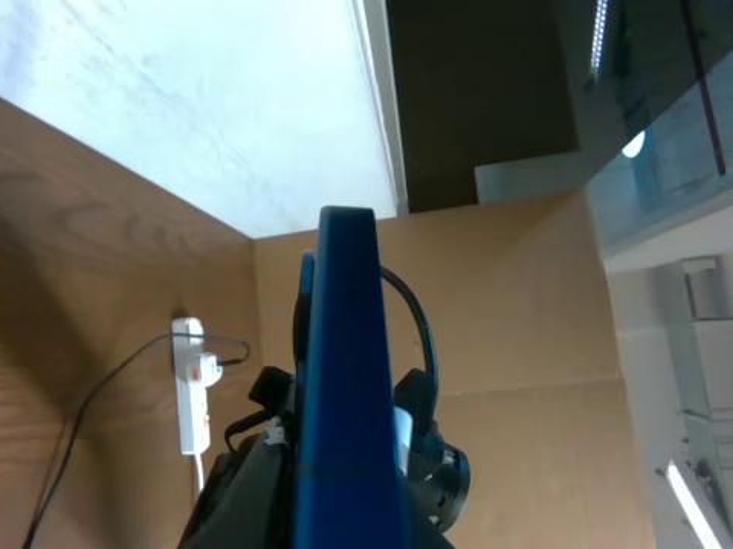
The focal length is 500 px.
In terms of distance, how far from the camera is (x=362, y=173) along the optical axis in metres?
0.802

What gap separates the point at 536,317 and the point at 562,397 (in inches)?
6.68

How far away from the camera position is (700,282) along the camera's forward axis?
3.201 metres

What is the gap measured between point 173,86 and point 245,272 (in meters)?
0.676

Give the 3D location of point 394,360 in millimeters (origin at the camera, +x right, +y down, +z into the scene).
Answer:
(61, 193, 1121)

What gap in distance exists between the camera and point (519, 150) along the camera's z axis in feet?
3.086

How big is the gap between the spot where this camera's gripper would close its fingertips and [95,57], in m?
0.457

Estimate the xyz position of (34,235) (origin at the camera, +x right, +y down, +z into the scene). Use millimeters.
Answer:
(-342, -40, 482)

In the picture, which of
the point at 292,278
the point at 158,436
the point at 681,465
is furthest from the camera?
the point at 681,465

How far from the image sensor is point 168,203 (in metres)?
0.790

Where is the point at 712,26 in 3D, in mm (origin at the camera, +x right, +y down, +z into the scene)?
(408, -294, 618)

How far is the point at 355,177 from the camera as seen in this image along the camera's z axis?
2.695ft

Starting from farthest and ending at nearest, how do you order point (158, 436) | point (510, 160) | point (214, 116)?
1. point (510, 160)
2. point (158, 436)
3. point (214, 116)

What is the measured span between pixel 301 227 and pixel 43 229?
66.9 centimetres

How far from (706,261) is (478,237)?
8.850ft

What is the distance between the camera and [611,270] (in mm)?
3315

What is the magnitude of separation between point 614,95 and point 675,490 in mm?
3238

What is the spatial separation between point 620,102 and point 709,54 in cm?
12.7

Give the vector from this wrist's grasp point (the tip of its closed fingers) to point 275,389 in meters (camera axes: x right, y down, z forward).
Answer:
(-0.054, 0.045, 0.242)

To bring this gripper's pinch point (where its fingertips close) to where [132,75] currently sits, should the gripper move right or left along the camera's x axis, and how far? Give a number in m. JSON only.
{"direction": "left", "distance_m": 0.213}

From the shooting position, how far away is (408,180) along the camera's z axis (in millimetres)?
1020

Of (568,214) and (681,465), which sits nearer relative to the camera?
(568,214)

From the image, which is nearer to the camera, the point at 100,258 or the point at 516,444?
the point at 100,258

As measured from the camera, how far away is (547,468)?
1047mm

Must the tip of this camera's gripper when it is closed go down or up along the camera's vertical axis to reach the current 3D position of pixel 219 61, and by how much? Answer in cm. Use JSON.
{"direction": "up", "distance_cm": 23.1}

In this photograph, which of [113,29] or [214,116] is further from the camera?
[214,116]

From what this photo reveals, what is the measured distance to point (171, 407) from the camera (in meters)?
0.714
